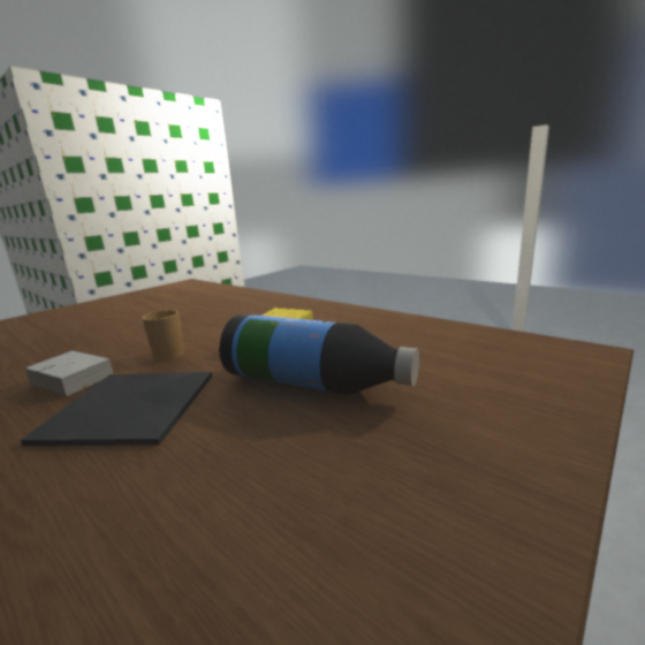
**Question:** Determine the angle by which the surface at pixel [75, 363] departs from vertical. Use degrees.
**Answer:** 90°.

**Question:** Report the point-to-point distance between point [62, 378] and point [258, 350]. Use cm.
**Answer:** 19.1 cm.

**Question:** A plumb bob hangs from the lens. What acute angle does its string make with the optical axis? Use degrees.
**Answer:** 72°.

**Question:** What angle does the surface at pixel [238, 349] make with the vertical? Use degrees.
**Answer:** 17°.

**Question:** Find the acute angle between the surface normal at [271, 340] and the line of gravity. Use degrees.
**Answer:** 50°.

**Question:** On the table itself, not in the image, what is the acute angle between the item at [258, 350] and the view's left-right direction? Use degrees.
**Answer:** 26°.

